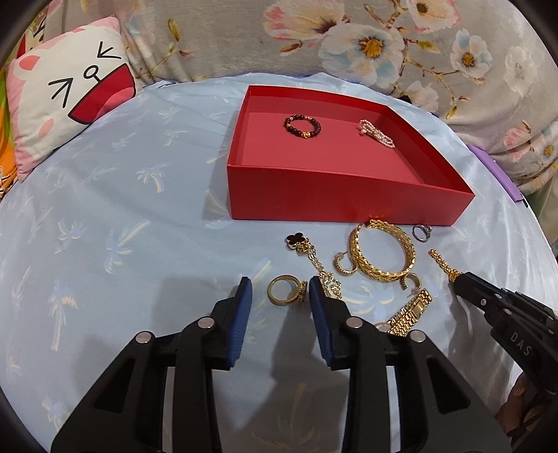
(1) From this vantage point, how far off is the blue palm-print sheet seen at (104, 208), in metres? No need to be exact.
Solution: 0.15 m
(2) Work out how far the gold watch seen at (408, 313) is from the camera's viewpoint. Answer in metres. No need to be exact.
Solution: 0.12 m
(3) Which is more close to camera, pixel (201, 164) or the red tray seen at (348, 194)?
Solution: the red tray seen at (348, 194)
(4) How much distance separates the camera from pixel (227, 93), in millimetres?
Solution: 365 mm
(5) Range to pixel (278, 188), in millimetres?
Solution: 142 mm
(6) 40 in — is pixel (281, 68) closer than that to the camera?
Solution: yep
